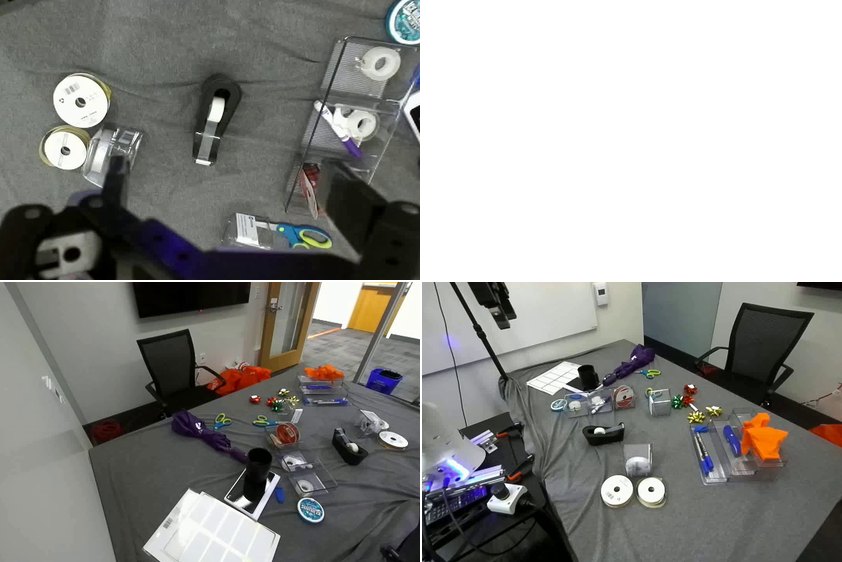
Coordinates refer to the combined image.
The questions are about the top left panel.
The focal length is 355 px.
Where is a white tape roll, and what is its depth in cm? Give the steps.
Pixel: (370, 62)
Opposite edges: (372, 48), (389, 78)
Apparent size = √((389 - 372)² + (78 - 48)²) = 34 px
Physical size ≈ 6.3 cm
Depth = focal length · physical size / apparent size = 355 · 6.3 / 34 = 65.8 cm
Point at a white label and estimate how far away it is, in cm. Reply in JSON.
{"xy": [247, 230], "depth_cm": 70.1}
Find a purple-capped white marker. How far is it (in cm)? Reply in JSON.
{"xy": [337, 129], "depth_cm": 65.7}
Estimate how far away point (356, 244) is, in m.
0.132
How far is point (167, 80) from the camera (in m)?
0.650
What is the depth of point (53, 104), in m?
0.683
